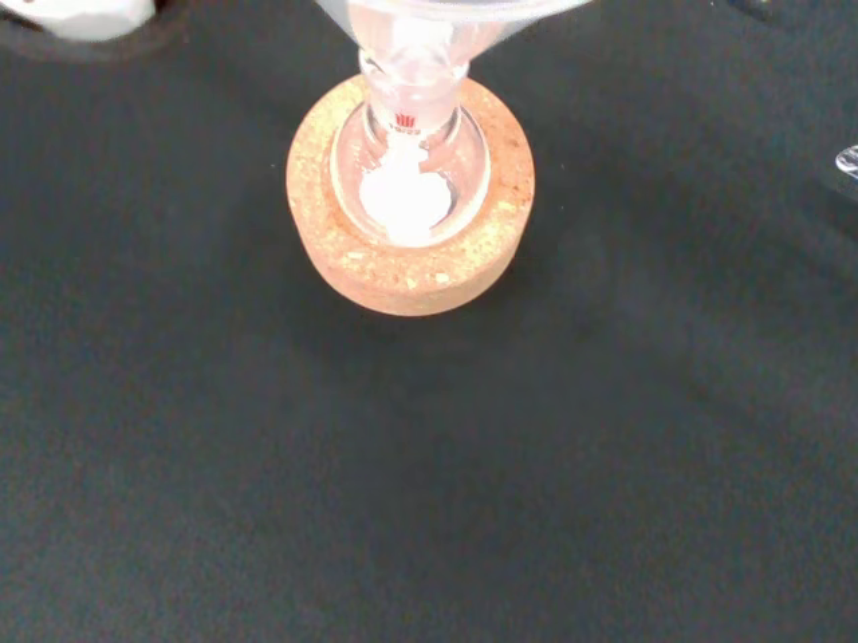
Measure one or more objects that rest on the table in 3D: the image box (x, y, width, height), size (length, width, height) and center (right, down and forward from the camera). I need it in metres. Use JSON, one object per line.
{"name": "round cork ring", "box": [286, 76, 249, 240], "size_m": [0.078, 0.073, 0.029], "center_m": [-0.006, -0.039, 0.274]}

